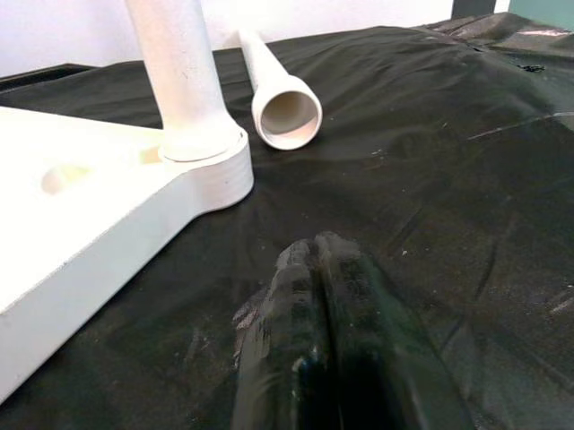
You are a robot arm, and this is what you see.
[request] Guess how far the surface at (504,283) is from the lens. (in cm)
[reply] Looks like 16.1 cm.
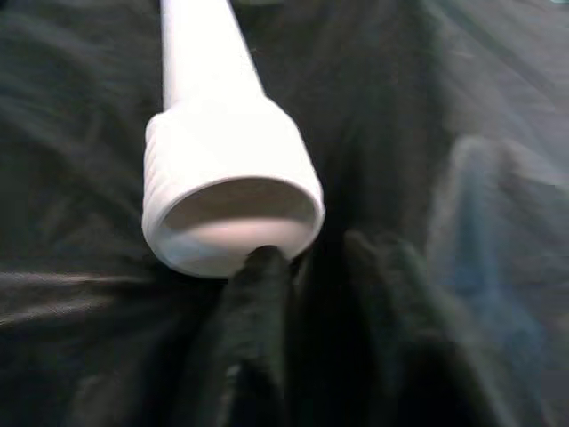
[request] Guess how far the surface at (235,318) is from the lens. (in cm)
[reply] Looks like 6.4 cm.
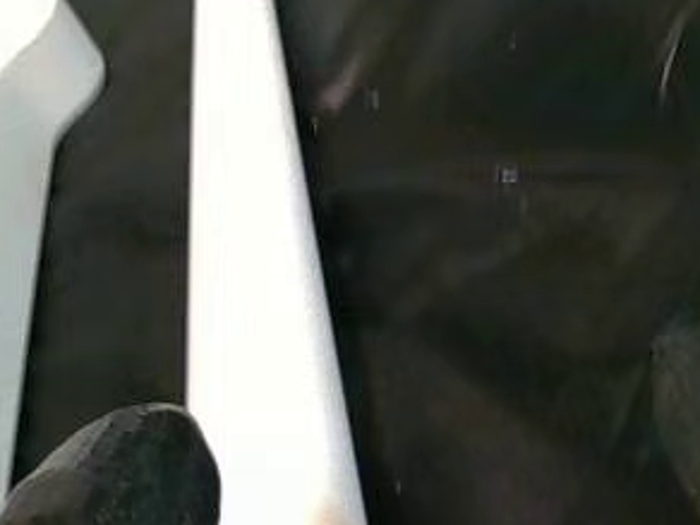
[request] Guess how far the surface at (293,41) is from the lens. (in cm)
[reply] Looks like 31.1 cm.
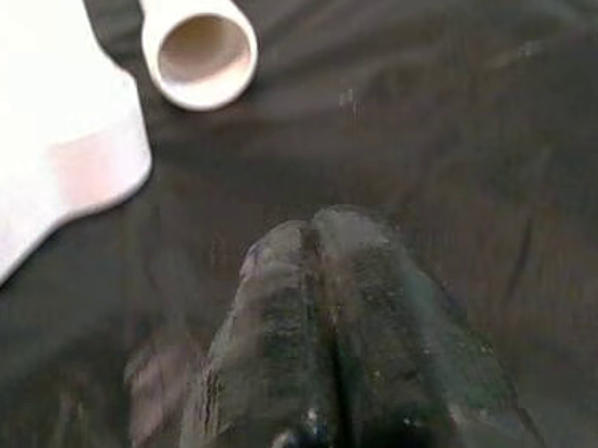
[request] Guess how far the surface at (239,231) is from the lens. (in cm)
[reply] Looks like 22.5 cm.
